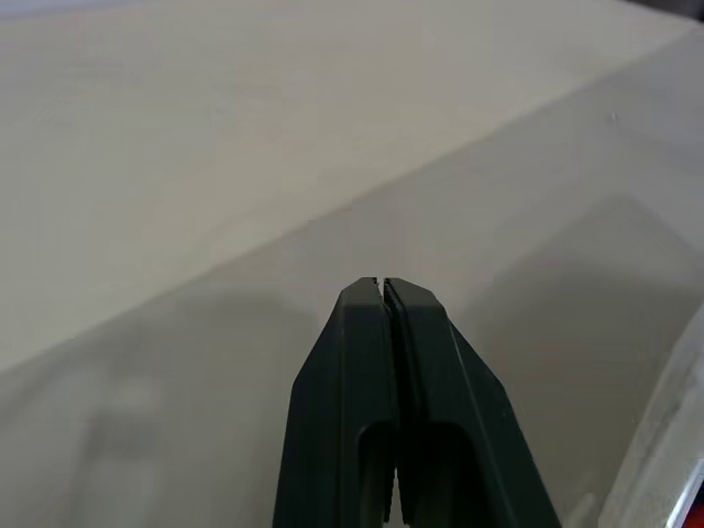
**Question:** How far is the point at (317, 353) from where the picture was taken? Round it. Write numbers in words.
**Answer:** Seven centimetres

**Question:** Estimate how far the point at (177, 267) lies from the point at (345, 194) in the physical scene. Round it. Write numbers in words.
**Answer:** Ten centimetres

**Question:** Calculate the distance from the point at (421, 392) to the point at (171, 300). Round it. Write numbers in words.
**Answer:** Fourteen centimetres

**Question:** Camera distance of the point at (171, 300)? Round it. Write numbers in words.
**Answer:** Eighteen centimetres

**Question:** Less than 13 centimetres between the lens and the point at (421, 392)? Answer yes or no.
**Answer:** Yes

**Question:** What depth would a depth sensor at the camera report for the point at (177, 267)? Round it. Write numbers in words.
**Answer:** Nineteen centimetres

